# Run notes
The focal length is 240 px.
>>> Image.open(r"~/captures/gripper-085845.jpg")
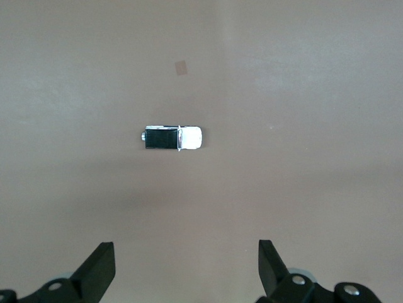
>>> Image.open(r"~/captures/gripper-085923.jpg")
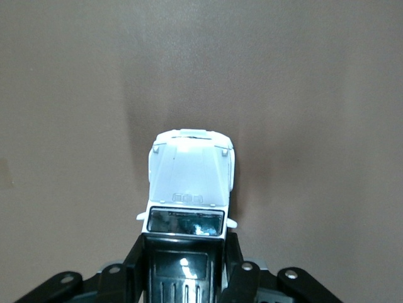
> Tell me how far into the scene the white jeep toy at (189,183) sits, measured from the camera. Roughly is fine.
~14 centimetres.
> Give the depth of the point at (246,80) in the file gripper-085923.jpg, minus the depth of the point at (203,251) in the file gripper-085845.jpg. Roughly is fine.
-48 centimetres.
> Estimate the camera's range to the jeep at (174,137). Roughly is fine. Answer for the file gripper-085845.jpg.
~54 centimetres.
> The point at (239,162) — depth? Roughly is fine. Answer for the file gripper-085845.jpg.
~59 centimetres.
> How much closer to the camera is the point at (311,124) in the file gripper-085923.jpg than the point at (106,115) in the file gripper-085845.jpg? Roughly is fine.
42 centimetres.
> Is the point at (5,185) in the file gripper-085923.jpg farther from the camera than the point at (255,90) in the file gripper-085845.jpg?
No.
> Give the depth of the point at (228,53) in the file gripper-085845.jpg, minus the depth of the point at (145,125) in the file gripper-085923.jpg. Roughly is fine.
38 centimetres.
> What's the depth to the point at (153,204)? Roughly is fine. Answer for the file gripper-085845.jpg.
~61 centimetres.
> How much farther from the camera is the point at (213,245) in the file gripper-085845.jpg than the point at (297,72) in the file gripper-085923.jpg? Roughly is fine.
48 centimetres.
